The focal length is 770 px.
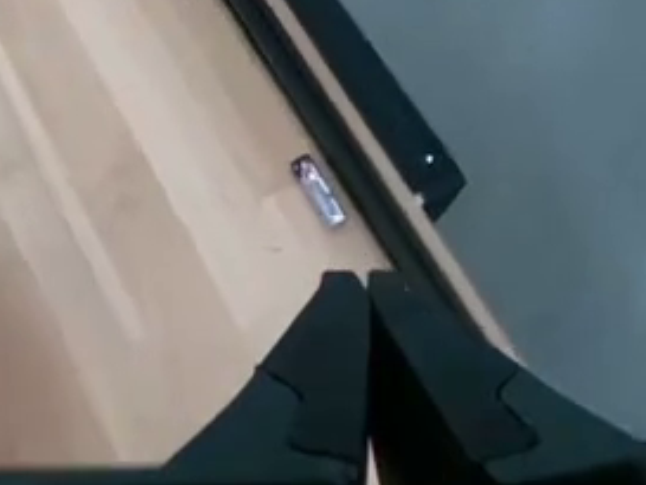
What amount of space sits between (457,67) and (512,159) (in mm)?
219

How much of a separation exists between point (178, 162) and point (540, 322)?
1.069m

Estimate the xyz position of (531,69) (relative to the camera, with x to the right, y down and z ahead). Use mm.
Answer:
(426, -356, 1575)

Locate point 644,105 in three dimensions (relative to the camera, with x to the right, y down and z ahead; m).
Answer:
(0.659, -0.284, 1.589)

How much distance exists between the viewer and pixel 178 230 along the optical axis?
1.544 feet

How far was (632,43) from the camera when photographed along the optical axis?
5.345 feet

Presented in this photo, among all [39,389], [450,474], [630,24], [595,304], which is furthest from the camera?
[630,24]

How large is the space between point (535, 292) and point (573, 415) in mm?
1414

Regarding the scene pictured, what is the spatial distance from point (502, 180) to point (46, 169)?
1.147 m

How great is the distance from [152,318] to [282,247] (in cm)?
8.9

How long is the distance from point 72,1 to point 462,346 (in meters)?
0.493

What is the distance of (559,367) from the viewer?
55.02 inches

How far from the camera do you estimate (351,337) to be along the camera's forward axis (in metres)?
0.084

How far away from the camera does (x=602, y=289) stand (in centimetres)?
145.4

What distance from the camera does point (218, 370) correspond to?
17.74 inches

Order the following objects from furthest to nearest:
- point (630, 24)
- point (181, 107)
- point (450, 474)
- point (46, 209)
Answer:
point (630, 24) > point (181, 107) > point (46, 209) > point (450, 474)

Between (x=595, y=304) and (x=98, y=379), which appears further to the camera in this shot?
(x=595, y=304)

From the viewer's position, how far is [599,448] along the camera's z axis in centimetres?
6.4

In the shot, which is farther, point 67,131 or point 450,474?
point 67,131

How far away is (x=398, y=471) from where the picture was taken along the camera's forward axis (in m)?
0.087

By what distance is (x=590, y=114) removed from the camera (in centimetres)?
156.2

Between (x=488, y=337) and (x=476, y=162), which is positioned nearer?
(x=488, y=337)

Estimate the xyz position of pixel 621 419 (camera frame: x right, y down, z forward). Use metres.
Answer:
(0.517, 0.306, 1.387)
